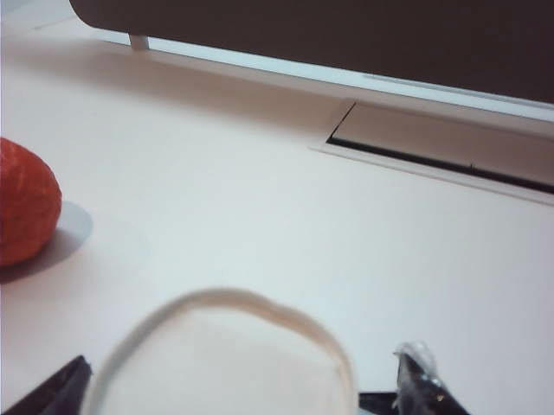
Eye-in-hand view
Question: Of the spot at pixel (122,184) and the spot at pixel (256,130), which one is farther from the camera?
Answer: the spot at pixel (256,130)

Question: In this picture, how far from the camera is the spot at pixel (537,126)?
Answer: 38.2 centimetres

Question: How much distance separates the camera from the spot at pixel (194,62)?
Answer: 50.4 centimetres

